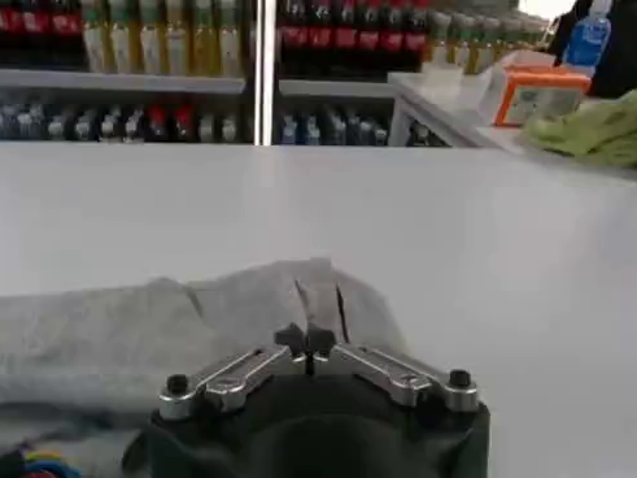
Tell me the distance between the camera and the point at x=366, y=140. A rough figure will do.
about 55 inches
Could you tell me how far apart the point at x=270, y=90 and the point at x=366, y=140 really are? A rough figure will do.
about 15 inches
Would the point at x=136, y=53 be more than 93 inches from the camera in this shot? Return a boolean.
false
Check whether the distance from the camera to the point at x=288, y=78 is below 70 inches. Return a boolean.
true
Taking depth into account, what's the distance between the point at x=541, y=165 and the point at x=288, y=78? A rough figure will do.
about 32 inches
